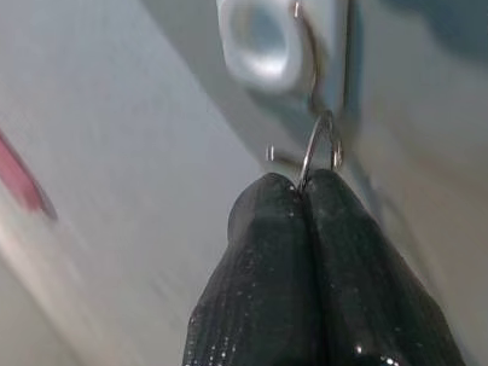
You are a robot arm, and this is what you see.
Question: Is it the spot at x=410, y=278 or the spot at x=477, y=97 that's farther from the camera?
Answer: spot at x=477, y=97

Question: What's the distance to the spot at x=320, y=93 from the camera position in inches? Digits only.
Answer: 4.9

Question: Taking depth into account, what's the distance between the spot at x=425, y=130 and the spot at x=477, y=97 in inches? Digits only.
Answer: 0.6

